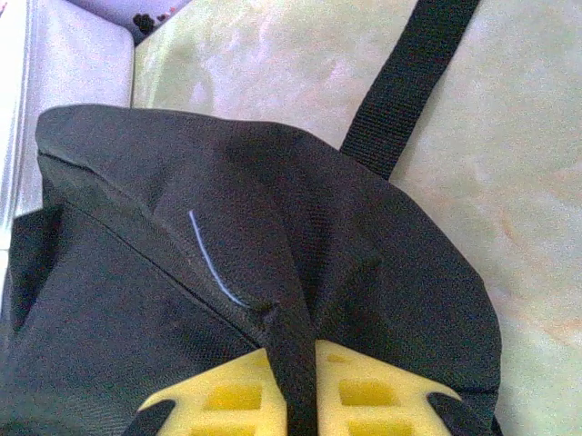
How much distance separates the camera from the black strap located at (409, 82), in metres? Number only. 0.153
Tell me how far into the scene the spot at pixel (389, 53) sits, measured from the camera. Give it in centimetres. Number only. 16.2
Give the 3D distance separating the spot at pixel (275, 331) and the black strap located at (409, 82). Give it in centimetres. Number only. 12.7
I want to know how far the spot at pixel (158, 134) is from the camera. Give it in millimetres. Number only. 139
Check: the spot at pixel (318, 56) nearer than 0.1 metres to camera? no
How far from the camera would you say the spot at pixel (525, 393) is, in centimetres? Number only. 11.6
